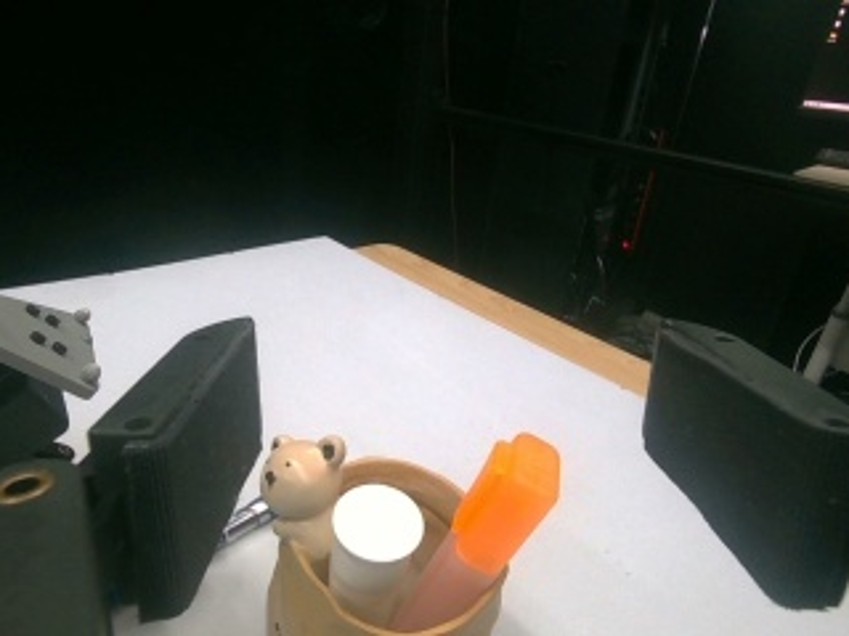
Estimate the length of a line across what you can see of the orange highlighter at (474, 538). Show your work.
Physical span ≈ 1.9 cm
Edge pixels: (451, 525), (508, 558)
Apparent span = √((508 - 451)² + (558 - 525)²) = 66 px
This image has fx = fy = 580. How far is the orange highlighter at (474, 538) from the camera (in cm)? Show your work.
Depth = focal length × physical span / apparent span = 580 × 1.9 / 66 = 16.7 cm
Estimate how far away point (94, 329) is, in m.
0.443
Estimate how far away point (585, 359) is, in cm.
51.1
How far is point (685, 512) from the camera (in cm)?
32.3
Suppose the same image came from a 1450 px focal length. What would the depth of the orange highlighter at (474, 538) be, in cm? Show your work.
Depth = focal length × physical span / apparent span = 1450 × 1.9 / 66 = 41.7 cm
